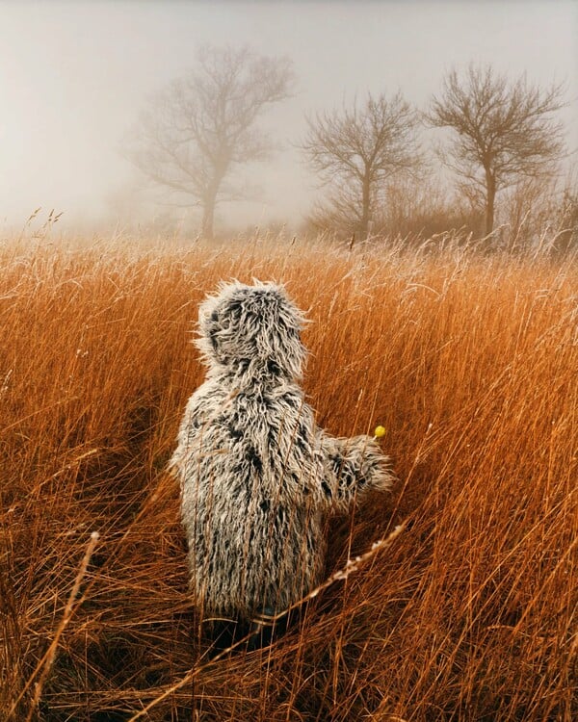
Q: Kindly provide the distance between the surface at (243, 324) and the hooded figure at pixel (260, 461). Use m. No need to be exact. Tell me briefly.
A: approx 0.6 metres
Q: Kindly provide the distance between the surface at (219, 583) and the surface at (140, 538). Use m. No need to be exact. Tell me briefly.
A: approx 0.8 metres
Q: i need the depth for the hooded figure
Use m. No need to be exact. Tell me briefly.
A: 2.6 metres, roughly.
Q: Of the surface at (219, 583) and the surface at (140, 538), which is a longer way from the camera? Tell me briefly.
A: I think the surface at (140, 538).
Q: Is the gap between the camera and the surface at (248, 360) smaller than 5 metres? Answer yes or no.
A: Yes.
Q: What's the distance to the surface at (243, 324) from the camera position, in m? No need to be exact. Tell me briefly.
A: Close to 2.8 metres.
